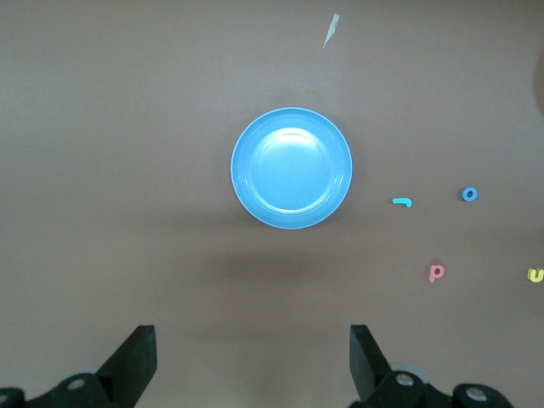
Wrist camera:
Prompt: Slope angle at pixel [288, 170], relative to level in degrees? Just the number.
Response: 2

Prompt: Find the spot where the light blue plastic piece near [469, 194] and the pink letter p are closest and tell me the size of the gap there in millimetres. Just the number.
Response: 123

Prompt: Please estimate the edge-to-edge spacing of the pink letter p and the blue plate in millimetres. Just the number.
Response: 208

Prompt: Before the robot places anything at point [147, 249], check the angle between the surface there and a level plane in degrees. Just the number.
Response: 0

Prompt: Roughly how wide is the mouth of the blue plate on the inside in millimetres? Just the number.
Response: 183

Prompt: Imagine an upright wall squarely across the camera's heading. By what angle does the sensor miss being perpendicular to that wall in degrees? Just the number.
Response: 9

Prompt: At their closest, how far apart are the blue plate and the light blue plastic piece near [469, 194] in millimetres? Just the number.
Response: 200

